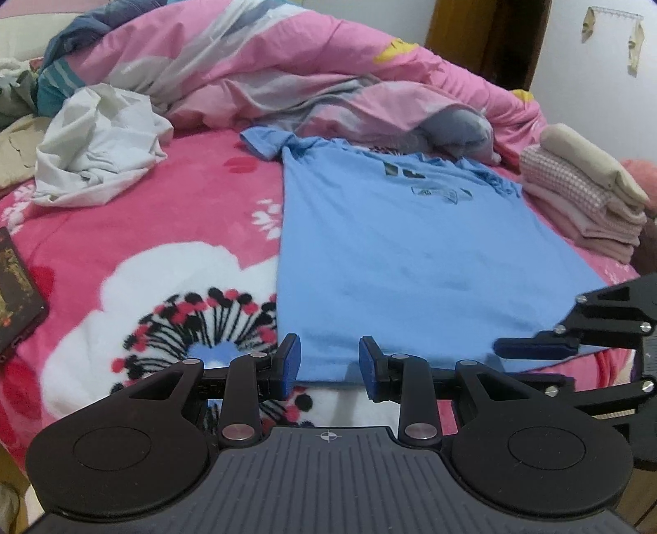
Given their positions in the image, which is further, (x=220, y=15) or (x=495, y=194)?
(x=495, y=194)

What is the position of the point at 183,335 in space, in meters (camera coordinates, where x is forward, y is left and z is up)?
(0.163, 0.085, -0.040)

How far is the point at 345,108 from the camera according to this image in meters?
0.554

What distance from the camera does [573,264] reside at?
37.0cm

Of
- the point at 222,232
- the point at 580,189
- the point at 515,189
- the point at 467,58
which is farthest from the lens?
the point at 467,58

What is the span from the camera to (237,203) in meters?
0.306

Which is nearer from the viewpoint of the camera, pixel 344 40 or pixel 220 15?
pixel 220 15

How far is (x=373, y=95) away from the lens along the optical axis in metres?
0.565

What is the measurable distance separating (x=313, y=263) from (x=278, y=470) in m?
0.199

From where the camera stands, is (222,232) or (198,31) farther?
(198,31)

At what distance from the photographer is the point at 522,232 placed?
42.4 cm

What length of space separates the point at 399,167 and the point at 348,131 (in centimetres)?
17.2

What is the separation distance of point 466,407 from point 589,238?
64.6 cm

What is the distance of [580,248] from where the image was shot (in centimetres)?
46.7

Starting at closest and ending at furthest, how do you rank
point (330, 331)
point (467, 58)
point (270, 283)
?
point (330, 331) < point (270, 283) < point (467, 58)

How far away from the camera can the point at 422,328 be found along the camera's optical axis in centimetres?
21.3

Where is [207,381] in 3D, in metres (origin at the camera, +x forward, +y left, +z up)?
(0.090, 0.039, -0.037)

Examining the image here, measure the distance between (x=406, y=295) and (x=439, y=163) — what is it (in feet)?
1.330

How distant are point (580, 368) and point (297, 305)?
0.272m

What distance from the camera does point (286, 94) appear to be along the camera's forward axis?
0.521m

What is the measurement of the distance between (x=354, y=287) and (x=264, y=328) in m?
0.079

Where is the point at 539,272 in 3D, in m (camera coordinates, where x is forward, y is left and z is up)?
(0.323, -0.264, -0.006)

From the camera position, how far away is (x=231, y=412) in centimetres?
6.8
